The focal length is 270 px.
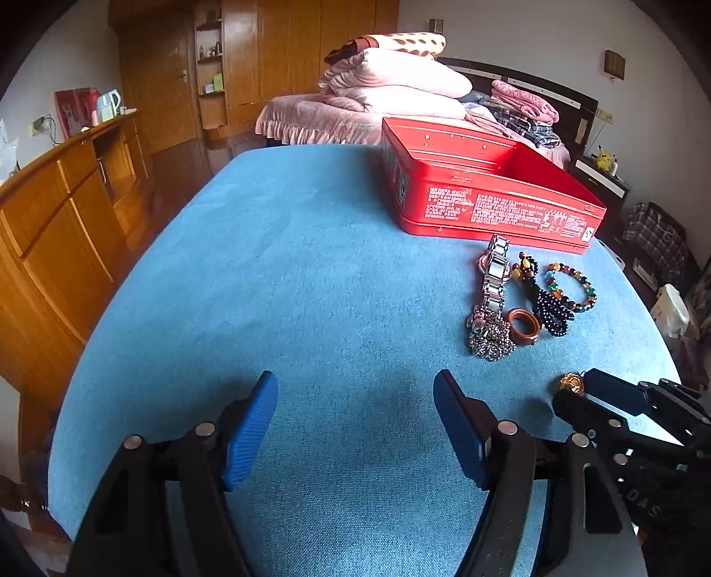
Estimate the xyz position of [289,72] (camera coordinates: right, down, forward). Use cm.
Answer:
(-77.4, -269.3, 227.1)

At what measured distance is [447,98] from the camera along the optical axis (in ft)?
3.385

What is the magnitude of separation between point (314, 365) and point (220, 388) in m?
0.055

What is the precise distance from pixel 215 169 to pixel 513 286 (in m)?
2.297

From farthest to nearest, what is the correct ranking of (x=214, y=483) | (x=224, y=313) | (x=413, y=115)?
(x=413, y=115) > (x=224, y=313) > (x=214, y=483)

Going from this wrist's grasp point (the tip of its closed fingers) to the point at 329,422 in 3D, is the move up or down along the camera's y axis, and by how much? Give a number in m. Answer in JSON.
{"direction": "down", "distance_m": 0.024}

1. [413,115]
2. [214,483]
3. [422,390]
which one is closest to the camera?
[214,483]

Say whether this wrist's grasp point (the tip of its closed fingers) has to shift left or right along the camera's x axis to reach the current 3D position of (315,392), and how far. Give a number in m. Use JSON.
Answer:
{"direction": "left", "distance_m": 0.020}

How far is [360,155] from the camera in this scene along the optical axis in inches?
14.94

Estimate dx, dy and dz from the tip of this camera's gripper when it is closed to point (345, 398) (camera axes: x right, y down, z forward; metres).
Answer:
(-0.005, 0.014, 0.003)

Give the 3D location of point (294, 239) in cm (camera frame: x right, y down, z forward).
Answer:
(-5.1, -5.4, 22.4)

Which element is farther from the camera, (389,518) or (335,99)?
(335,99)

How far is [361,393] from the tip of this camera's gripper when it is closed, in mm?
14

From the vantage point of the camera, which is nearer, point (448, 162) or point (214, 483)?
point (214, 483)

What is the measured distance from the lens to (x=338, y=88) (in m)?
1.002

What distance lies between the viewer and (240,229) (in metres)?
0.233

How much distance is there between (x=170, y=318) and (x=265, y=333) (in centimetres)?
7.6

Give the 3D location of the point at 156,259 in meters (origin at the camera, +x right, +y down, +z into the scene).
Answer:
(-0.184, -0.039, 0.202)

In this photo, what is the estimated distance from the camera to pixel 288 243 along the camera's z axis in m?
0.219

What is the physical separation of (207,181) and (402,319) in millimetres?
2031

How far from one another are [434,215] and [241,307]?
0.169 m

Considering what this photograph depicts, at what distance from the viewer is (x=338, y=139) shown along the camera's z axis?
1023mm

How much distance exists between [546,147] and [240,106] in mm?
3055

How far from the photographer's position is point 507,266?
0.190m

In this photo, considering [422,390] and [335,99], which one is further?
[335,99]

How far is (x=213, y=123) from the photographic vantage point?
2455 mm

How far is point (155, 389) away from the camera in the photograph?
0.408 ft
